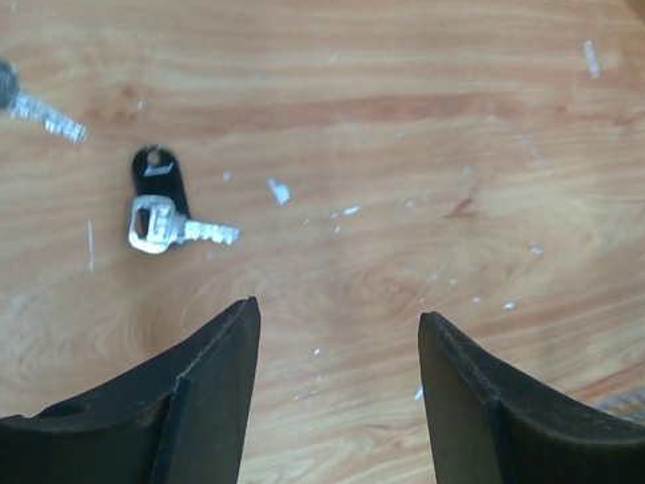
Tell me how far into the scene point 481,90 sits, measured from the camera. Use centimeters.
32.6cm from the camera.

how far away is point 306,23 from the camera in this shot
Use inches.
The depth is 11.1in.

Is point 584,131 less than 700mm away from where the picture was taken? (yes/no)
Yes

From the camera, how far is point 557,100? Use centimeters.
Roughly 35.1cm.

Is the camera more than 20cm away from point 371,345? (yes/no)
Yes

